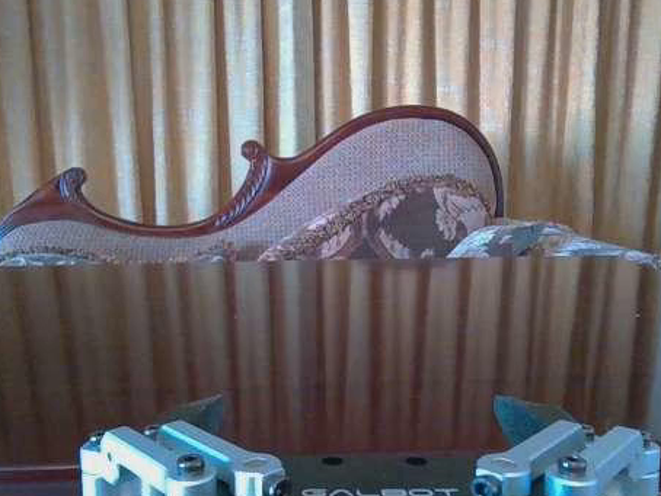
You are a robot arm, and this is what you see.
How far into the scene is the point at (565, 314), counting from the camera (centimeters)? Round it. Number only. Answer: 46
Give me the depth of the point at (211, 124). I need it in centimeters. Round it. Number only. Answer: 230
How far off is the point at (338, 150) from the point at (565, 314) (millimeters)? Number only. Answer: 1429
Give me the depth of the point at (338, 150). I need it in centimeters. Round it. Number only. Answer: 183
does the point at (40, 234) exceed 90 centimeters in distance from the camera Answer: yes
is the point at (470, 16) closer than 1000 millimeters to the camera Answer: no
